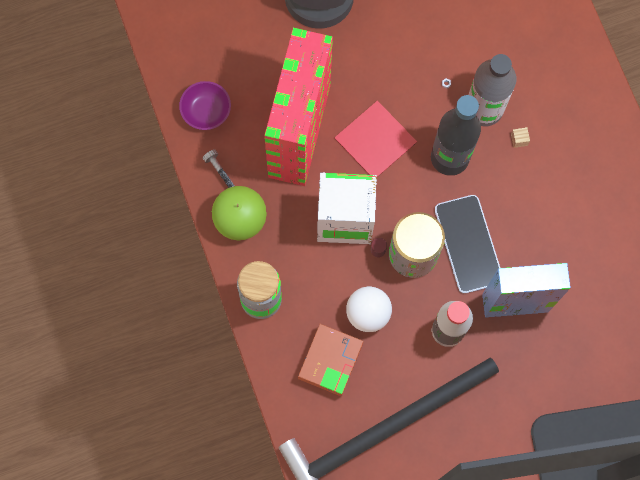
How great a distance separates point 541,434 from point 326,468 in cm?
31.6

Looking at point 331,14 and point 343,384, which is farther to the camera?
point 331,14

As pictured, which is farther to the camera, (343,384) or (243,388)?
(243,388)

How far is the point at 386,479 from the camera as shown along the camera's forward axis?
1.946 metres

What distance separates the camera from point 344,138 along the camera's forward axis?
2.067 metres

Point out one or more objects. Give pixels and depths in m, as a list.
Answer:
- ball (369, 309): 1.939 m
- tile (375, 139): 2.067 m

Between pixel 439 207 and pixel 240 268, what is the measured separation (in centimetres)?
31.4

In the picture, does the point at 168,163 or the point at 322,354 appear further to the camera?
the point at 168,163

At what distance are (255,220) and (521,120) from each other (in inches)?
17.62

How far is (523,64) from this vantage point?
2.104m

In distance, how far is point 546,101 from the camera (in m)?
2.090

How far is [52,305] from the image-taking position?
8.591 feet

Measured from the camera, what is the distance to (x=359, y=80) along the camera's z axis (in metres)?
2.095

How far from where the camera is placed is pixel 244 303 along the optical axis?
6.322ft

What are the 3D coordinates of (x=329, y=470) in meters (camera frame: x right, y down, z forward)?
(0.014, 0.330, 1.929)

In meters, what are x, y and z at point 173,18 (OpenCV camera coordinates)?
(-0.230, -0.348, 2.117)

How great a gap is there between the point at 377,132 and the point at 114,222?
0.780 metres

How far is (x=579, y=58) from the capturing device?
6.914ft
